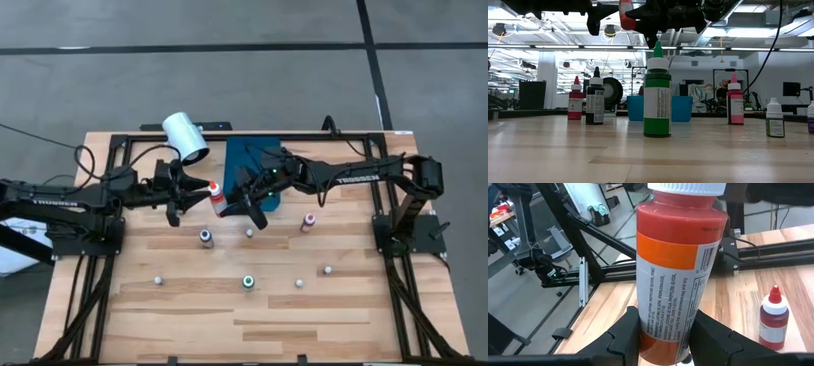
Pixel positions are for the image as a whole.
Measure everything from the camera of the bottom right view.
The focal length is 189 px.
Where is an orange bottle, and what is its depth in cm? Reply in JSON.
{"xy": [676, 280], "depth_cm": 7.0}
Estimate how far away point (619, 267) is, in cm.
63.0
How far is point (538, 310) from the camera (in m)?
2.289
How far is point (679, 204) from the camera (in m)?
0.061
